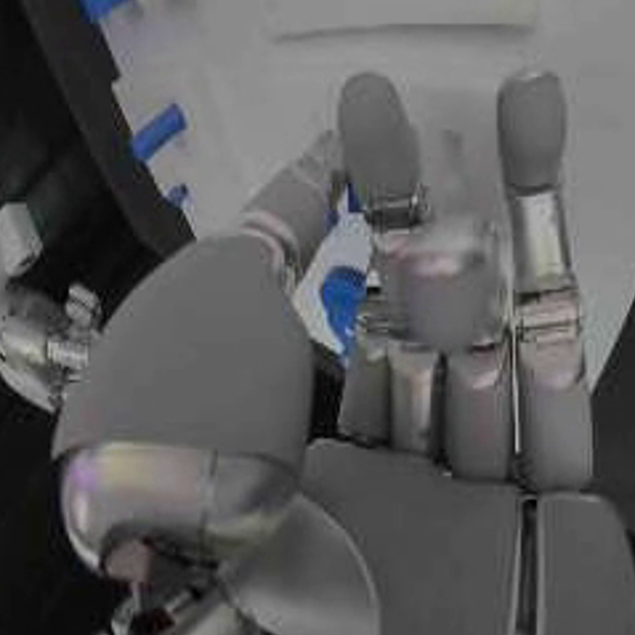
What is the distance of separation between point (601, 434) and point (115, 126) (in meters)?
0.499

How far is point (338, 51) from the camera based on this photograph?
0.128m

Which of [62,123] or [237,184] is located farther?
[62,123]

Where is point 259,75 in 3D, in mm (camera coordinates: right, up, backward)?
(-30, 96, -164)

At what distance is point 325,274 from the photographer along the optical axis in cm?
25.3

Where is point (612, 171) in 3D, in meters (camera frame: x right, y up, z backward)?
(0.096, 0.034, -0.090)

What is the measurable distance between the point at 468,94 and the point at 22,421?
4.910 ft

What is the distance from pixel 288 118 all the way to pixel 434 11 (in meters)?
0.095

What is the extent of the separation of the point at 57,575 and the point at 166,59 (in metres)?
1.002

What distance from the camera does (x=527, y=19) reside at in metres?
0.075

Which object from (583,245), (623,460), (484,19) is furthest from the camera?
(623,460)

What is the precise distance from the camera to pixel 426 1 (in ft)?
0.291

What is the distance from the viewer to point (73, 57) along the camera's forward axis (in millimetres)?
322

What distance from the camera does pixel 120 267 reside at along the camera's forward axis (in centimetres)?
125.7

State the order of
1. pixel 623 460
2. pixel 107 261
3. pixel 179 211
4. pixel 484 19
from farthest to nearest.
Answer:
pixel 107 261 > pixel 179 211 > pixel 623 460 > pixel 484 19

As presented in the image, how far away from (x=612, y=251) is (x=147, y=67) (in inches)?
11.70

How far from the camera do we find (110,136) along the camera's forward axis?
389mm

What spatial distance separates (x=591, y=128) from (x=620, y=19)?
30mm

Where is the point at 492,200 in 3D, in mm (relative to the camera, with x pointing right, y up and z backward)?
(66, 34, -124)

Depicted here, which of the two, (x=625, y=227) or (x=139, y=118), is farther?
(x=139, y=118)

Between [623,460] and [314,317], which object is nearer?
[623,460]

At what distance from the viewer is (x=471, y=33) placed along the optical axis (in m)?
0.092

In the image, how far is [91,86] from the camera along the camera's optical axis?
336 millimetres
